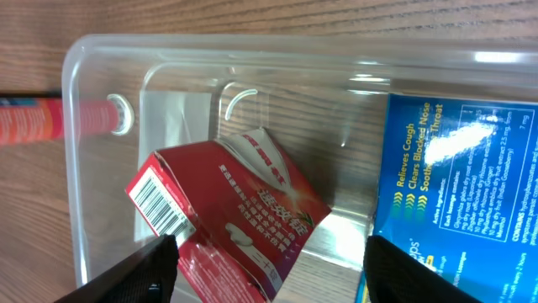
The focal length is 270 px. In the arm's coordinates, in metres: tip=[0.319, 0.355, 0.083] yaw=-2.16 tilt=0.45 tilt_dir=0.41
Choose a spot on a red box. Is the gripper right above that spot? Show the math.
Red box: at (221, 193)
Going straight down, the gripper lands at: (320, 179)
Offset right in the image ≈ -0.026 m
Offset up in the image ≈ 0.012 m, ignoring height (the point only appears below the landing spot because of the viewpoint)
Image right, in the arm's axes = (cos(yaw), sin(yaw)) = (cos(-2.16), sin(-2.16)) = (-0.556, -0.831)
Image up, in the arm's axes = (-sin(yaw), cos(yaw)) = (0.831, -0.556)
Move = offset right × image right + offset up × image up = -0.026 × (-0.556, -0.831) + 0.012 × (0.831, -0.556) = (0.024, 0.015) m
New position = tip + move = (0.319, 0.355) + (0.024, 0.015) = (0.343, 0.370) m
Distance to move = √(0.024² + 0.015²) = 0.028 m
Lined up (within 0.02 m)? 0.028 ≥ 0.02, so no
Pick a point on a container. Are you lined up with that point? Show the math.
Container: at (210, 87)
Going straight down, the gripper lands at: (320, 179)
Offset right in the image ≈ -0.083 m
Offset up in the image ≈ 0.059 m
Image right, in the arm's axes = (cos(yaw), sin(yaw)) = (cos(-2.16), sin(-2.16)) = (-0.556, -0.831)
Image up, in the arm's axes = (-sin(yaw), cos(yaw)) = (0.831, -0.556)
Move = offset right × image right + offset up × image up = -0.083 × (-0.556, -0.831) + 0.059 × (0.831, -0.556) = (0.095, 0.036) m
New position = tip + move = (0.319, 0.355) + (0.095, 0.036) = (0.414, 0.391) m
Distance to move = √(0.095² + 0.036²) = 0.102 m
Lined up (within 0.02 m)? 0.102 ≥ 0.02, so no
